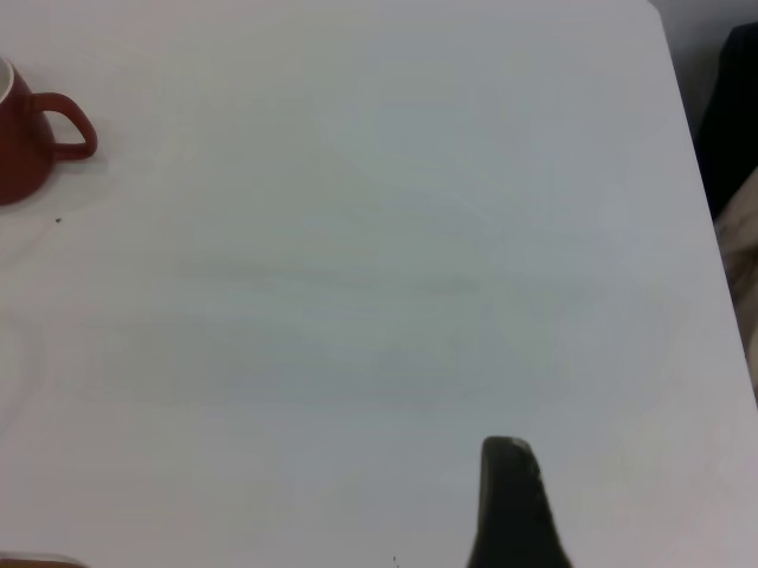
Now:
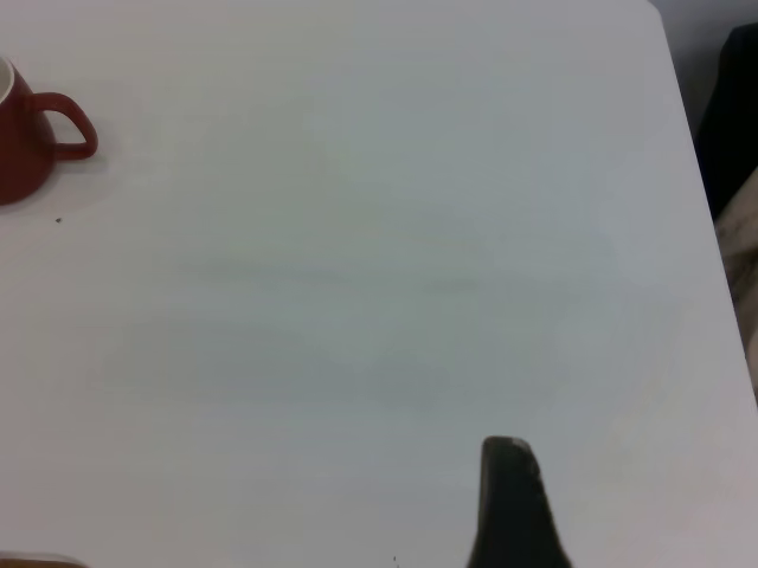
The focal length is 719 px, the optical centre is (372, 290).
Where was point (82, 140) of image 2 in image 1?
[81, 140]
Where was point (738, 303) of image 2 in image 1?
[738, 301]
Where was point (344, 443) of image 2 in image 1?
[344, 443]
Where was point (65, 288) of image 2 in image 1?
[65, 288]
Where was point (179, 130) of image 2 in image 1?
[179, 130]
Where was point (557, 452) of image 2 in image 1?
[557, 452]
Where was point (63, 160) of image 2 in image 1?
[62, 160]
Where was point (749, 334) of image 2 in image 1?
[749, 333]
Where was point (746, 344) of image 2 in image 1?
[747, 344]
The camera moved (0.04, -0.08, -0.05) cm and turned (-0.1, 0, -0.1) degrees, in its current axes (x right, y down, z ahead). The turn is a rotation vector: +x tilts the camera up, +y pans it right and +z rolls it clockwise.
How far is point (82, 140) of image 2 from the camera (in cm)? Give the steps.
Same point in image 1: (81, 140)
Lens distortion: small
With the camera's turn undone = (81, 140) rotated by (0.1, 0, 0.1) degrees = (81, 138)
Disparity in y = 138 - 140 = -2 px, too small to triangulate
Depth ≈ 54.3 cm
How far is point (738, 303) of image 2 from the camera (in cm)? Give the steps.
Same point in image 1: (738, 301)
Lens distortion: small
With the camera's turn undone = (738, 301) rotated by (0.1, 0, 0.1) degrees = (738, 300)
Disparity in y = 300 - 303 = -3 px, too small to triangulate
Depth ≈ 64.0 cm
